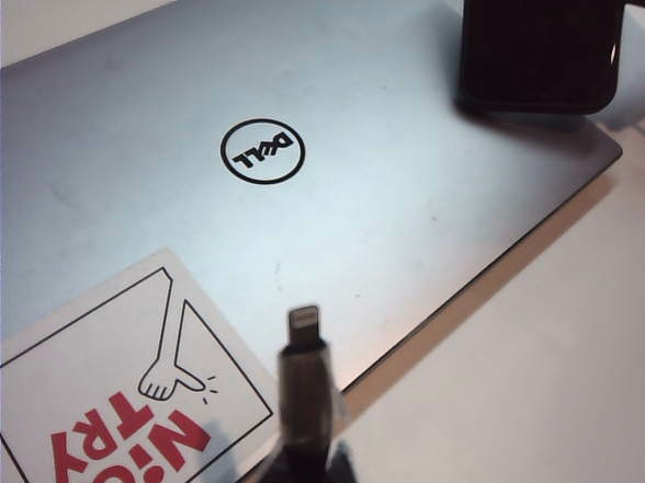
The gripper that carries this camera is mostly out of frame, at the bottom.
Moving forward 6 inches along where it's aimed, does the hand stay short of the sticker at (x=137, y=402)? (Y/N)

N.

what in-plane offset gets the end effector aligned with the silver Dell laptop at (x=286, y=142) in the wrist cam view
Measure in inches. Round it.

Left by 1 inch and up by 0 inches.

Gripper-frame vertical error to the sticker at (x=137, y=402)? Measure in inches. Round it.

Move the gripper 2 inches down.

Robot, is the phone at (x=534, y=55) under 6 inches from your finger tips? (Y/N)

N.

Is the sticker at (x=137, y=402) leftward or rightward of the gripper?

Left.

